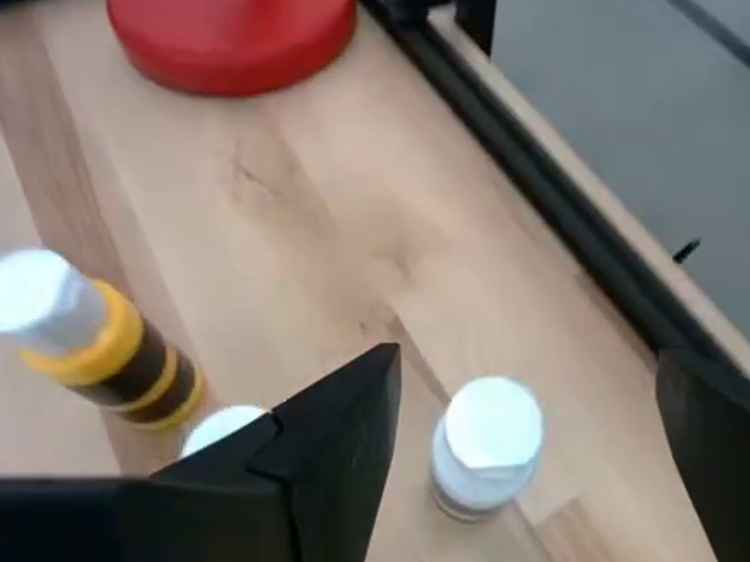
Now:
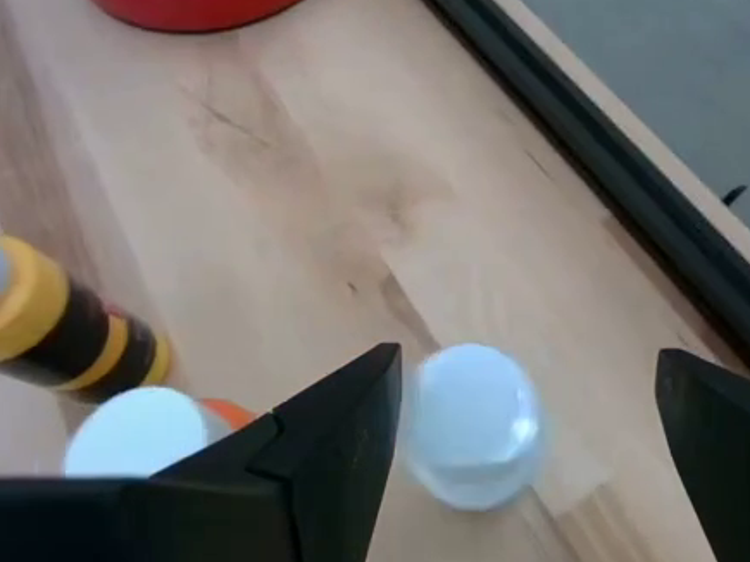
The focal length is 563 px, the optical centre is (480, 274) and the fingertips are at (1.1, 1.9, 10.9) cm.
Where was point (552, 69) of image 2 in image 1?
[532, 143]
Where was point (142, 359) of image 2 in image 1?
[185, 386]
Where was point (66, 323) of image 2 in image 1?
[139, 355]
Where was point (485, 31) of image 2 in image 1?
[475, 107]
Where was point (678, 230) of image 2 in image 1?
[637, 286]
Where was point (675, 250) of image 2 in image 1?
[634, 301]
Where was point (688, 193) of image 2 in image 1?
[645, 255]
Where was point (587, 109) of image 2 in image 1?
[561, 179]
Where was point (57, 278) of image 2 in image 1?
[135, 317]
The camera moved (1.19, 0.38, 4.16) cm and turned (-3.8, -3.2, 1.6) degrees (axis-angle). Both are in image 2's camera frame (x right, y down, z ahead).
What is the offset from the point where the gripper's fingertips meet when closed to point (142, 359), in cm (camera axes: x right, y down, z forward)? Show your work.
Same point in image 1: (185, 386)
Lens distortion: small
With the camera's turn undone = (185, 386) rotated by (3.8, 3.2, -1.6) degrees = (230, 353)
Parallax in x = 230 − 142 = 88 px
Pixels from centre = 230 − 480 = -250 px
Depth = (focal length × move right − pixels from centre × move ahead) / parallax = (563 × 1.19 − (-250) × 4.16) / 88 = (669.97 − (-1040)) / 88 = 1709.97 / 88 = 19.4 cm
Right of the camera ≈ -11.8 cm
Down from the camera ≈ 3.0 cm
Offset = (right, down, depth) − fingertips = (-11.8, 3.0, 19.4) − (1.1, 1.9, 10.9) = (-12.9, 1.1, 8.5) cm
Would the fingertips close on that exact spot? no
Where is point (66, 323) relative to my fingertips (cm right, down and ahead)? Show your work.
Same point in image 1: (139, 355)
Lens distortion: small
With the camera's turn undone = (139, 355) rotated by (3.8, 3.2, -1.6) degrees = (185, 324)
Parallax in x = 185 − 66 = 119 px
Pixels from centre = 185 − 480 = -295 px
Depth = (focal length × move right − pixels from centre × move ahead) / parallax = (563 × 1.19 − (-295) × 4.16) / 119 = (669.97 − (-1227.2)) / 119 = 1897.17 / 119 = 15.9 cm
Right of the camera = (x − centre x) × depth / focal length = (66 − 480) × 15.9 / 563 = -11.7 cm
Down from the camera = (y − centre y) × depth / focal length = (323 − 274) × 15.9 / 563 = 1.4 cm
Offset = (right, down, depth) − fingertips = (-11.7, 1.4, 15.9) − (1.1, 1.9, 10.9) = (-12.8, -0.5, 5.0) cm
Would the fingertips close on that exact spot? no
